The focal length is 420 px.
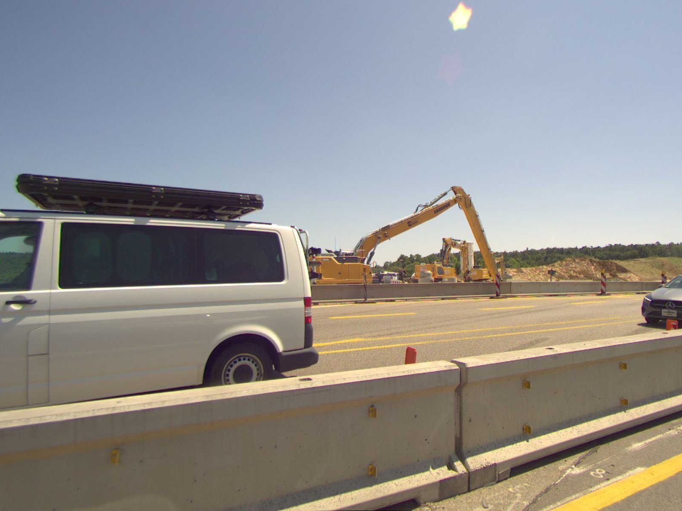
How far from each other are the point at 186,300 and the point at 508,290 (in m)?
20.5

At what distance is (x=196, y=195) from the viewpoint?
4.44 m

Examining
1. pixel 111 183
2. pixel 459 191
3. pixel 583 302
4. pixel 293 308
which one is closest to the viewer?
pixel 111 183

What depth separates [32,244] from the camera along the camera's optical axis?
393cm

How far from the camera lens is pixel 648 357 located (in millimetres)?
4036

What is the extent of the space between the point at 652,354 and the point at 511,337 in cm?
447

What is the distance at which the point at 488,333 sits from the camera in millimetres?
9037

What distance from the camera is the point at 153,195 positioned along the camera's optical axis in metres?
4.29

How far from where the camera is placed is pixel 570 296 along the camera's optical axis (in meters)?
20.0

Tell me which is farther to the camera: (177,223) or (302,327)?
(302,327)

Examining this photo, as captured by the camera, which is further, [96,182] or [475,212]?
[475,212]

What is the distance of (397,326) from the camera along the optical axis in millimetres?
10250

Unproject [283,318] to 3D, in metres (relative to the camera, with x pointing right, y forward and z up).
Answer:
(-0.63, 4.68, -0.67)

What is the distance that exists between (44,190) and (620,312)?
15112 millimetres

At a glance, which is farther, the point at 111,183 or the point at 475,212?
the point at 475,212

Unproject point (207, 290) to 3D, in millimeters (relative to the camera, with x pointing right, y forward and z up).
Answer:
(-1335, 4331, -339)

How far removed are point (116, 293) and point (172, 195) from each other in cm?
106

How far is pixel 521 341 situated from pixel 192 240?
6535 mm

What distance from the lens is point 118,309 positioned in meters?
3.95

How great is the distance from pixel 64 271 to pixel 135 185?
966mm

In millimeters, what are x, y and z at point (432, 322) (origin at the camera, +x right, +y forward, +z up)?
(2328, 10564, -1654)

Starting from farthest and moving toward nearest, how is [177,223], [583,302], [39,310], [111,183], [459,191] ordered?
[459,191] > [583,302] > [177,223] > [111,183] > [39,310]

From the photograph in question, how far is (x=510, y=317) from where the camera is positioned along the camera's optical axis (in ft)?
38.3
